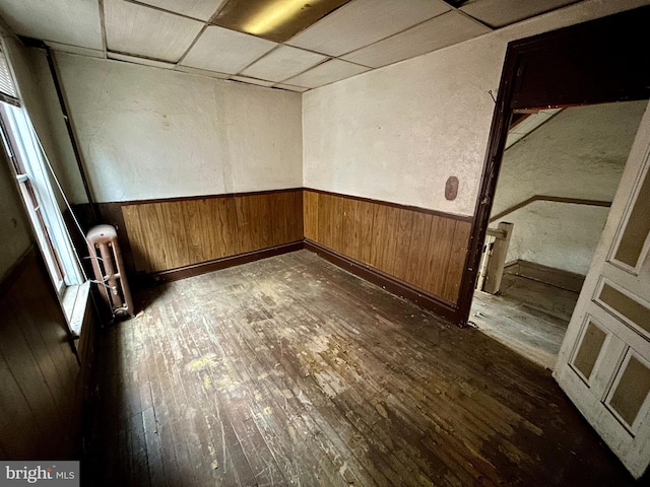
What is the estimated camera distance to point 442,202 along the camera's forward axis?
8.50 ft

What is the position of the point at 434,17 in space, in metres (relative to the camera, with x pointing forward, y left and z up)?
(1.78, -0.75, 1.55)

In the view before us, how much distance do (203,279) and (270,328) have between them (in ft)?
5.15

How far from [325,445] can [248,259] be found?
302 centimetres

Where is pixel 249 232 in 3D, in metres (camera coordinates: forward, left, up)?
(4.07, 1.19, 0.17)

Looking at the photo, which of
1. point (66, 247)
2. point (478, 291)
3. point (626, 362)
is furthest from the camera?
point (478, 291)

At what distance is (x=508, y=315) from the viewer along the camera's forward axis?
2.90 meters

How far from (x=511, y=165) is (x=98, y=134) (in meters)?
5.78

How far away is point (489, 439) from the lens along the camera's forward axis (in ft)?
5.14

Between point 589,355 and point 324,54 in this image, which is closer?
point 589,355

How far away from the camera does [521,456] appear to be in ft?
4.85

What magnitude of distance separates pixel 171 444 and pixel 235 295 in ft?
5.68

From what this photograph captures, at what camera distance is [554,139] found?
3828mm

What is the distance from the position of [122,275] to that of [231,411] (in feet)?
5.87

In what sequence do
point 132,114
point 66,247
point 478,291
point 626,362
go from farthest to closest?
point 478,291, point 132,114, point 66,247, point 626,362

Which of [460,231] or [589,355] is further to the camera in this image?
[460,231]

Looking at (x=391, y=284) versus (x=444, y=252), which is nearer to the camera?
(x=444, y=252)

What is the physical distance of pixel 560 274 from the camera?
3.99 meters

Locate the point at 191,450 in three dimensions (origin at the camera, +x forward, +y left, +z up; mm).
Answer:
(1501, 772, -1201)

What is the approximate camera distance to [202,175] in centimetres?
349

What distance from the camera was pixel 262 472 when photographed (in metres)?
1.39

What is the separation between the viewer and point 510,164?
4371 millimetres

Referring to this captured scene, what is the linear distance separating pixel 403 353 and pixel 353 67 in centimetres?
297
